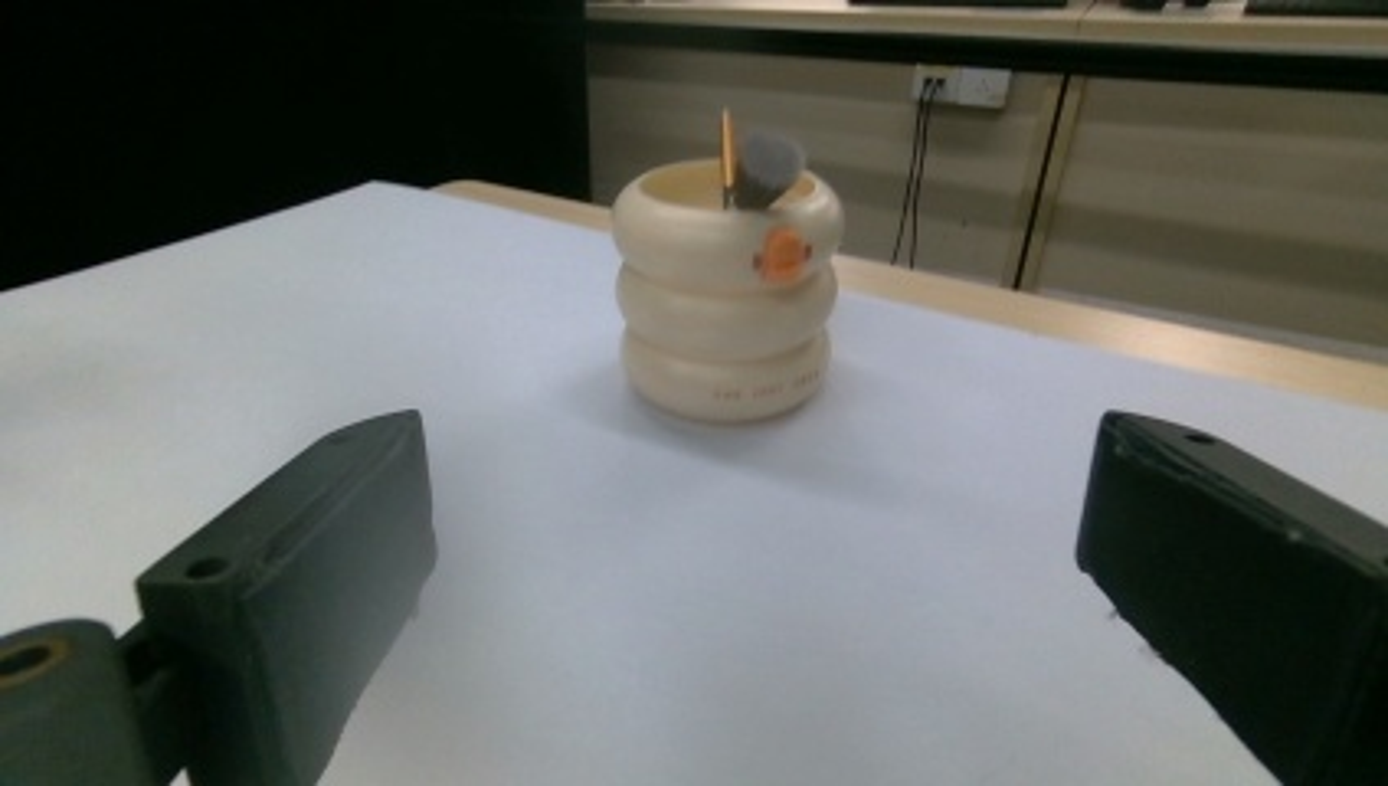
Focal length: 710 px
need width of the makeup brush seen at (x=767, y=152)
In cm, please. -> 2.4 centimetres
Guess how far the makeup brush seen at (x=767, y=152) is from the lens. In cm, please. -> 26.5 centimetres
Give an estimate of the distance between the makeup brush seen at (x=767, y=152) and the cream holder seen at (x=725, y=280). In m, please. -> 0.051 metres
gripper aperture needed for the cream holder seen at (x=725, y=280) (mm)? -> 97 millimetres
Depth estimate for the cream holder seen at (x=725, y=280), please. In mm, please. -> 284 millimetres
